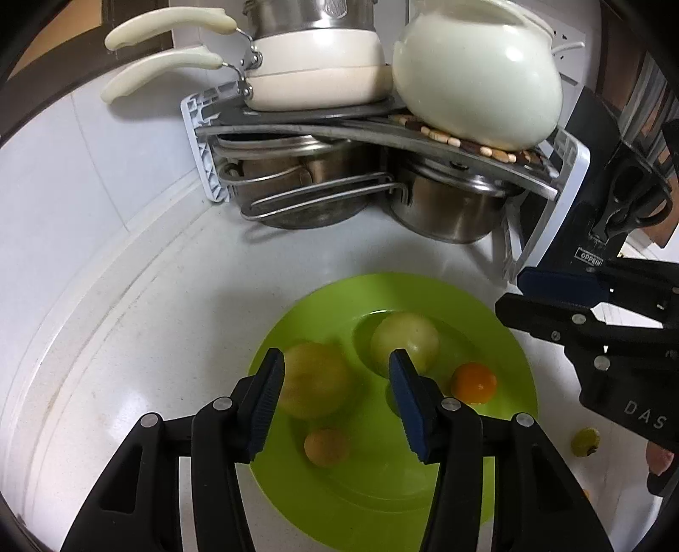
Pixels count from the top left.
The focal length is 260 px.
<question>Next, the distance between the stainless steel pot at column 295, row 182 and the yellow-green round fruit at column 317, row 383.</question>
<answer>0.180 meters.</answer>
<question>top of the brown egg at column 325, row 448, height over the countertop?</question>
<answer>0.029 meters.</answer>
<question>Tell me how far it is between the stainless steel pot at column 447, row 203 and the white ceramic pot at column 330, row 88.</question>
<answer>0.161 meters.</answer>
